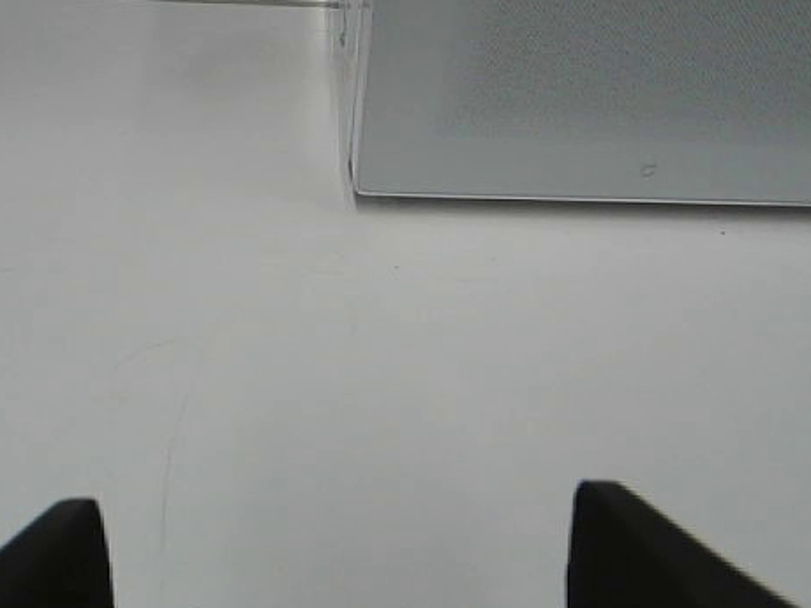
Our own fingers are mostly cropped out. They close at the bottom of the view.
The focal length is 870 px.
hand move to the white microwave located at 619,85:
right: 14.7 cm, up: 4.2 cm and forward: 36.1 cm
